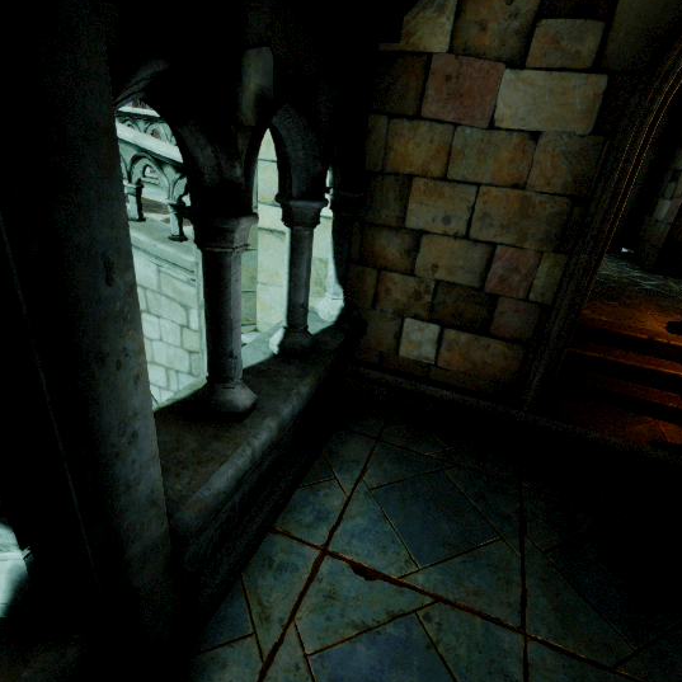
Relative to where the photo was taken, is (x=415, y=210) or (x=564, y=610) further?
(x=415, y=210)

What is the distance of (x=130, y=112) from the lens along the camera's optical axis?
334 inches

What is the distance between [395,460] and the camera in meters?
3.81

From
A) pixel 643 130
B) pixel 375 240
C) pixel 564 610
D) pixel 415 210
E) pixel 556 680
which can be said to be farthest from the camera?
pixel 375 240

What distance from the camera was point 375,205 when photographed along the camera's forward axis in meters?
3.97

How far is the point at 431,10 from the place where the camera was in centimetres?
325

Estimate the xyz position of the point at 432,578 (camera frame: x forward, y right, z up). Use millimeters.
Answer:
(2774, 633, -1643)

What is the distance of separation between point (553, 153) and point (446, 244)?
109cm

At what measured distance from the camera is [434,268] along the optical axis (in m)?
3.99

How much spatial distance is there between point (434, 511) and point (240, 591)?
1610mm

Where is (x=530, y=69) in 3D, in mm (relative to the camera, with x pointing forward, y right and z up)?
(3164, 1457, 2090)

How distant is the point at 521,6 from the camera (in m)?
3.05

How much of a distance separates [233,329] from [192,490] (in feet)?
2.94

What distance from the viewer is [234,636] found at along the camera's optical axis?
2327 mm

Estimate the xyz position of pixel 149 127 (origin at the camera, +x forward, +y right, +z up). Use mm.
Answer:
(8566, -3987, 4433)

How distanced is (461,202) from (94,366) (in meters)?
3.36

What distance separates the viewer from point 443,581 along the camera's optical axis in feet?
9.07

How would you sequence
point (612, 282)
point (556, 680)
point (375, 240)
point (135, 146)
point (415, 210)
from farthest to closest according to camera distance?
1. point (612, 282)
2. point (135, 146)
3. point (375, 240)
4. point (415, 210)
5. point (556, 680)

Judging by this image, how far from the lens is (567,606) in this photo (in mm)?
2689

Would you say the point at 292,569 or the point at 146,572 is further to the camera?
the point at 292,569

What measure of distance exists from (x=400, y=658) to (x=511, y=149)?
3750 mm

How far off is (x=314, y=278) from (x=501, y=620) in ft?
11.2

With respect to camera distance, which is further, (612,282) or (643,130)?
(612,282)
